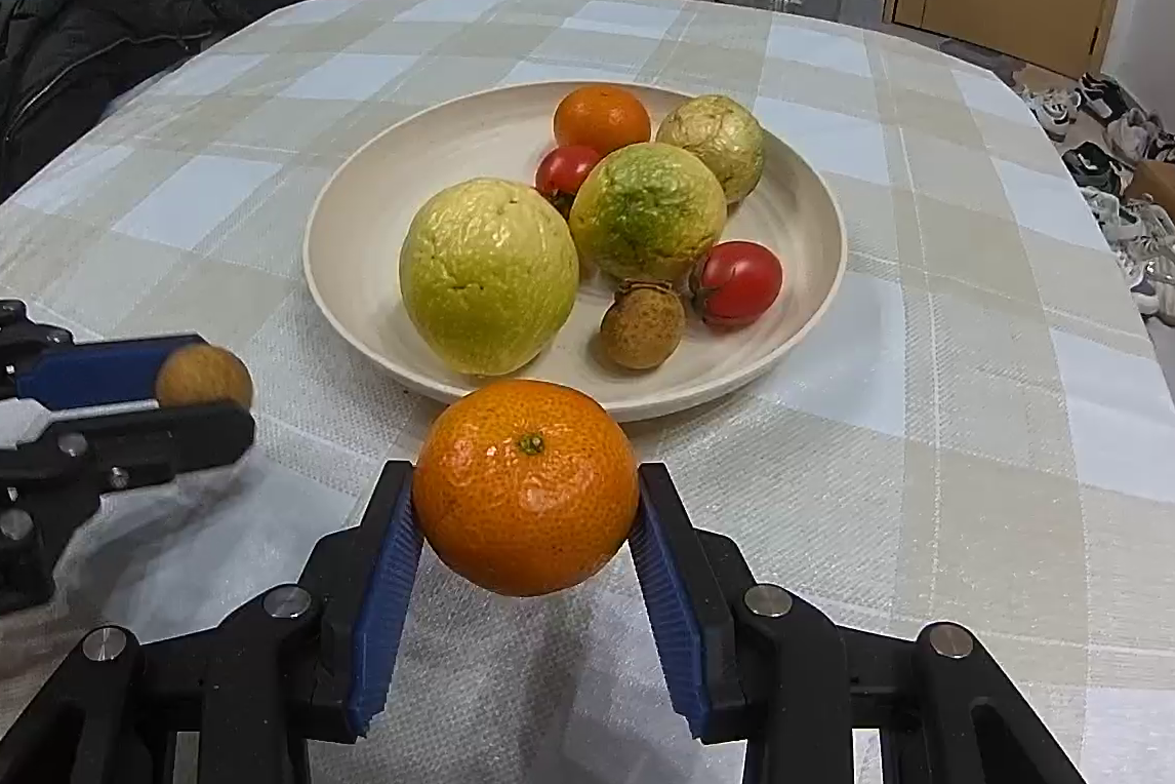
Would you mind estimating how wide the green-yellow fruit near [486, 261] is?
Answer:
5.2 centimetres
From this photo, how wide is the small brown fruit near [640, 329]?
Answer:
2.2 centimetres
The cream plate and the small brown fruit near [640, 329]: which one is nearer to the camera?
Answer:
the small brown fruit
